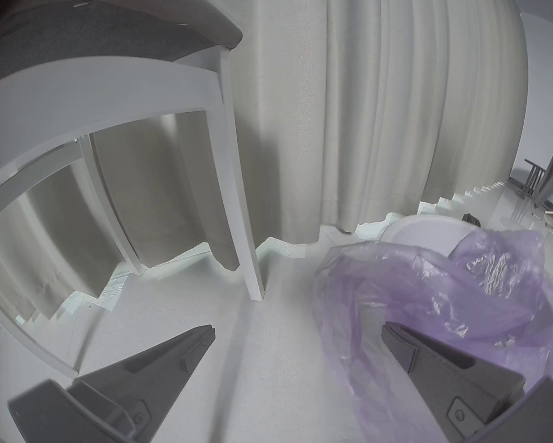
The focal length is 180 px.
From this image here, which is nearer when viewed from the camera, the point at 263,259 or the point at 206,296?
the point at 206,296

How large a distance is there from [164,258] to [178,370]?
0.479 m

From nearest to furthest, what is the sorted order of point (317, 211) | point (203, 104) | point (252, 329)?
point (203, 104), point (252, 329), point (317, 211)

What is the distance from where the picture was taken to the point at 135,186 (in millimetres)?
356

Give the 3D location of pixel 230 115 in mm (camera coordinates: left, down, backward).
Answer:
(57, -128, -204)

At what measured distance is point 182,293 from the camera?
16.12 inches

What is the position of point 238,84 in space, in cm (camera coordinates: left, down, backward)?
(7.4, -25.7, -29.6)

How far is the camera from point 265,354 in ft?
0.910

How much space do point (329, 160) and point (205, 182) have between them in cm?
31.7

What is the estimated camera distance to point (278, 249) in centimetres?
52.2

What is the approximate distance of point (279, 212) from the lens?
0.468 meters

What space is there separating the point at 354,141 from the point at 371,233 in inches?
12.69

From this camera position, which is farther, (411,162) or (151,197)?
(411,162)

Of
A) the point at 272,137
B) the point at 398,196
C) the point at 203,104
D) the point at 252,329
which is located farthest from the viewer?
the point at 398,196

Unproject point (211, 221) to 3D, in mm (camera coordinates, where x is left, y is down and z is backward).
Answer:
(137, -1, -375)

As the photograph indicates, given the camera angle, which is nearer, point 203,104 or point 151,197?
point 203,104

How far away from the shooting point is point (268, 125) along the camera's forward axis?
37.4 cm

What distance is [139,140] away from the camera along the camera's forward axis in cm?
32.3

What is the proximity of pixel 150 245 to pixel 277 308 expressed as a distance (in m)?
0.360

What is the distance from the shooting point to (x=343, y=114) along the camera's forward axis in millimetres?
394

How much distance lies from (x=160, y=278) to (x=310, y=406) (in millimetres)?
473

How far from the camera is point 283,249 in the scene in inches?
20.47

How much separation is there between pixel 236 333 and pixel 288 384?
0.456 feet
